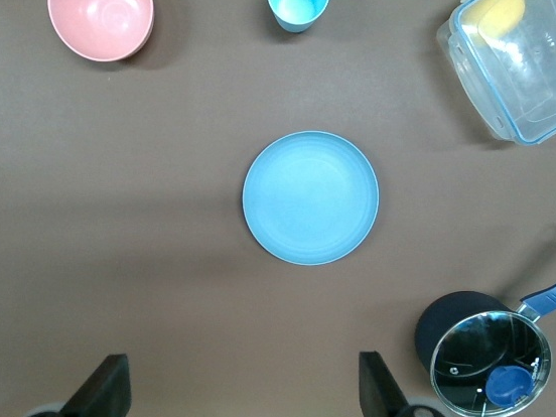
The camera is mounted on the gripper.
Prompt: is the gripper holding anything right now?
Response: no, there's nothing between its fingers.

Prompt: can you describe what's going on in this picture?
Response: a blue plate sits near the middle of a plain, greyish-brown surface, with a pink bowl and a light blue cup along the top edge. a clear container with something yellow inside is at the top right, and a dark pot with a glass lid and blue handle is at the lower right. two dark gripper fingers poke in from the bottom.

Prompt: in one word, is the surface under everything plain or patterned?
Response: plain

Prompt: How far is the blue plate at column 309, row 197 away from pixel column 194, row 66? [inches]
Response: 9.9 inches

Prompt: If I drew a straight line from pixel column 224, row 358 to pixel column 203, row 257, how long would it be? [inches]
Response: 6.9 inches

